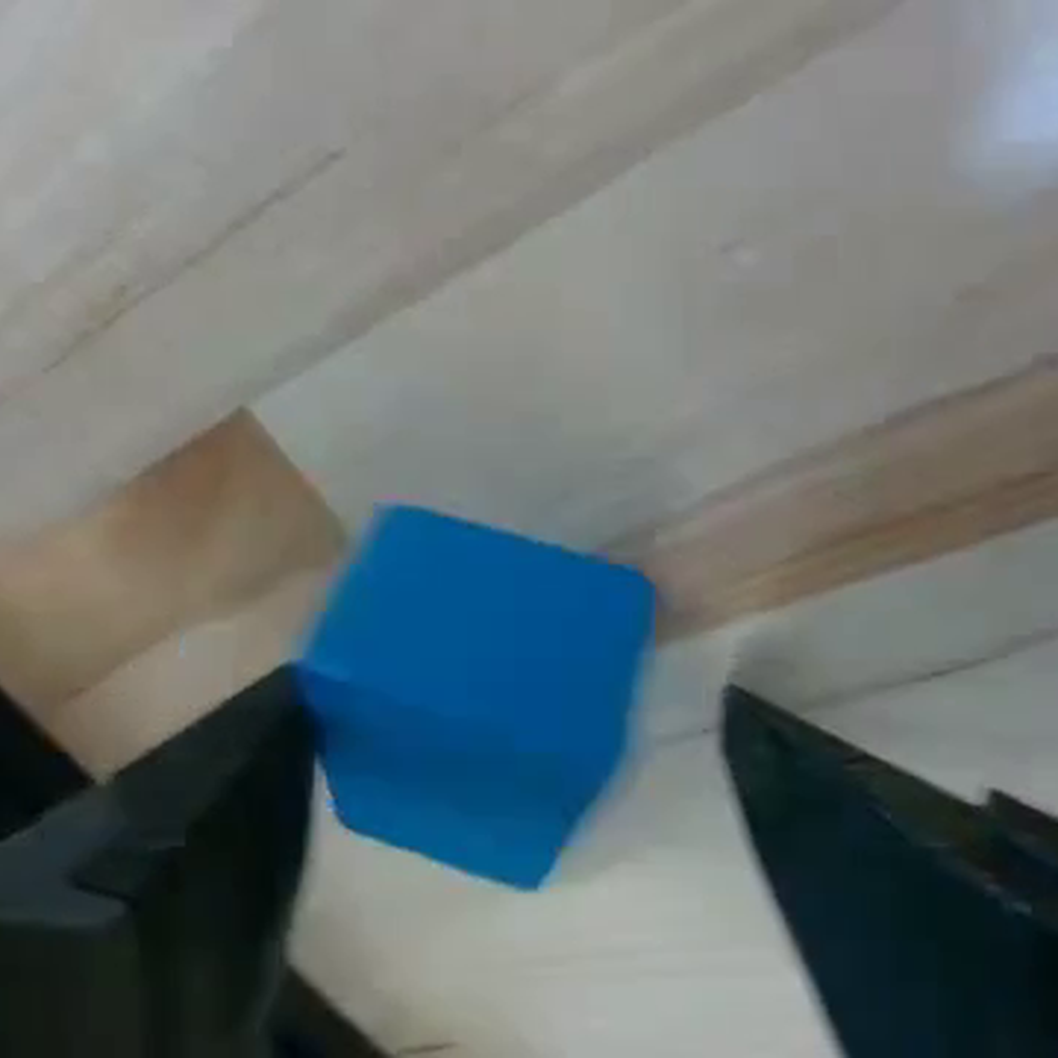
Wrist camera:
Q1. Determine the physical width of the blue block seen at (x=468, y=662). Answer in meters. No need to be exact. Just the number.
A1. 0.03

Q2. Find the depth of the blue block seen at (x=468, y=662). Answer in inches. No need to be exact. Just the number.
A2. 4

